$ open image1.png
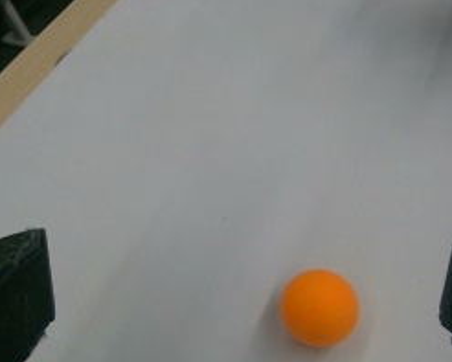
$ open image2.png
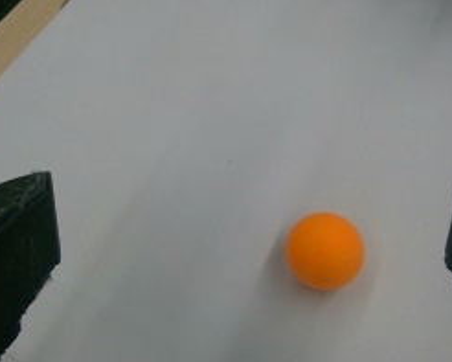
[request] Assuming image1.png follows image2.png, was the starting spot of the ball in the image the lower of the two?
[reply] no
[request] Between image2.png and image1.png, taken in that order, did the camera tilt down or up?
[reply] up
